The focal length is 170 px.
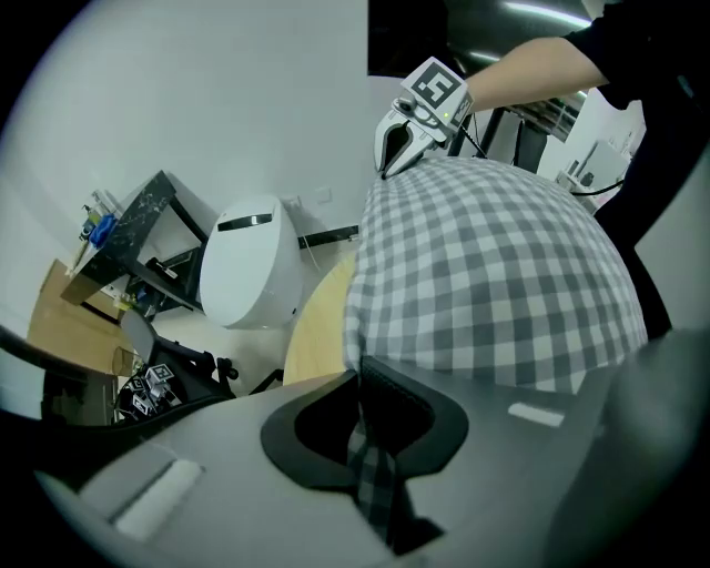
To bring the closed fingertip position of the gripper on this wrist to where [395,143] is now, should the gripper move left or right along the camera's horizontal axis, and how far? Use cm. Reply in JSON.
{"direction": "right", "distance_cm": 5.6}

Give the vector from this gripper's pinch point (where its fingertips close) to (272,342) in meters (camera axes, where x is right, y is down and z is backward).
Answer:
(-0.507, 0.315, -0.778)

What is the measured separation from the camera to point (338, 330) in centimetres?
24.6

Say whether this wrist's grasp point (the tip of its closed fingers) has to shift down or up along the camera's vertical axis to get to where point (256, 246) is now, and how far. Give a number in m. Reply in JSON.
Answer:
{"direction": "up", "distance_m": 0.190}

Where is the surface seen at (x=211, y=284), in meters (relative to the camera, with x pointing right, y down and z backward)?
(-0.605, 0.021, -0.566)

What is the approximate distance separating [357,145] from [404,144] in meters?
0.673

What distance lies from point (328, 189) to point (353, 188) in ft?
0.483

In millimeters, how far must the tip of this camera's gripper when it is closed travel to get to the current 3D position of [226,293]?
679

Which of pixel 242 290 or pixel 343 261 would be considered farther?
pixel 242 290

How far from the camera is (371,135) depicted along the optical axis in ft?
2.248

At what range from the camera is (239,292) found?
55.6 cm

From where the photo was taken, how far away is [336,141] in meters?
0.675

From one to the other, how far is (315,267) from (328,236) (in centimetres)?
25.6

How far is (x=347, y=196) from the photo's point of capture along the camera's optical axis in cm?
97.6

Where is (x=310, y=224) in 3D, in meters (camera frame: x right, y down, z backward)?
(-0.319, -0.371, -1.079)

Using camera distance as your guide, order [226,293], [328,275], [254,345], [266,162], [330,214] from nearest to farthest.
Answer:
[328,275] < [226,293] < [266,162] < [254,345] < [330,214]

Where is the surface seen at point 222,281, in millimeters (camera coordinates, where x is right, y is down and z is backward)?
(-546, 7, -572)

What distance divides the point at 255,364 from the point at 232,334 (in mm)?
258

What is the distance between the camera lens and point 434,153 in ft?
2.598

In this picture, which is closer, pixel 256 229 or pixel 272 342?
pixel 256 229

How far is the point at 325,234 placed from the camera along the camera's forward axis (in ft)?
3.900

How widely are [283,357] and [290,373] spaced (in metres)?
0.772

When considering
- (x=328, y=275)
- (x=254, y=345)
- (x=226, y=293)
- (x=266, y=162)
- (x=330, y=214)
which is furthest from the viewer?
(x=330, y=214)

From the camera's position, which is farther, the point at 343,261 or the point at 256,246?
the point at 256,246

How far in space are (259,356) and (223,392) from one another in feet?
1.728

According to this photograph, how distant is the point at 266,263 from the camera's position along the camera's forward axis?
23.81 inches

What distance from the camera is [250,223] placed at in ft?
2.196
